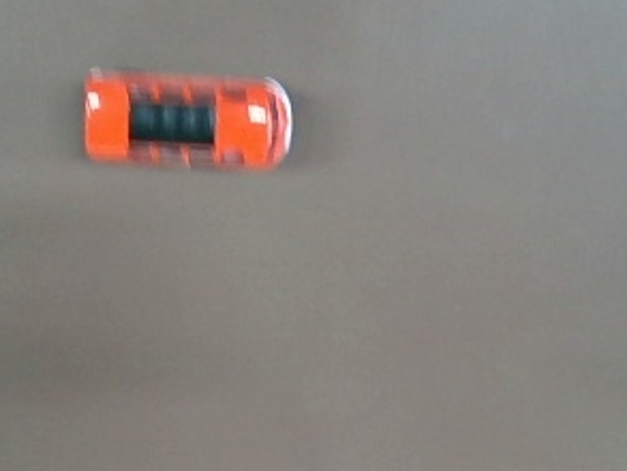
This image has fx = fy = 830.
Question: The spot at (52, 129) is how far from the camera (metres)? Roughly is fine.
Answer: The camera is 0.52 metres from the spot at (52, 129).

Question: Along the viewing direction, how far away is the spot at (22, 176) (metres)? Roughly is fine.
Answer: Its depth is about 0.52 metres.

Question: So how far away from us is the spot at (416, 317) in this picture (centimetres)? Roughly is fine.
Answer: The spot at (416, 317) sits about 56 centimetres away.

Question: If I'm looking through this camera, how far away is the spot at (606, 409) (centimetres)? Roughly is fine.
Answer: Somewhere near 58 centimetres.

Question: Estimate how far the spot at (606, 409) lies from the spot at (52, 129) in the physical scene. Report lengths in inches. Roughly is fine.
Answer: I'd say 16 inches.

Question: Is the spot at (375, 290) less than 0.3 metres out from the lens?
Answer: No

